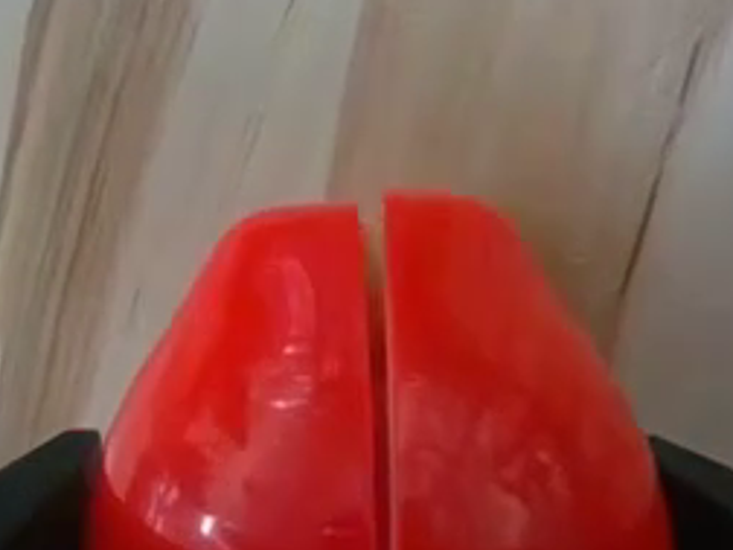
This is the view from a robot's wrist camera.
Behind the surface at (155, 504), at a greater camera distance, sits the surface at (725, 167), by 4 centimeters.
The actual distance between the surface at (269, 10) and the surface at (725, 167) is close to 6 centimeters.
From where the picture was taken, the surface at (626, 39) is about 12 centimeters away.
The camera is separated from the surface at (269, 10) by 12 centimeters.
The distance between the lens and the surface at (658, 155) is 12 centimeters.
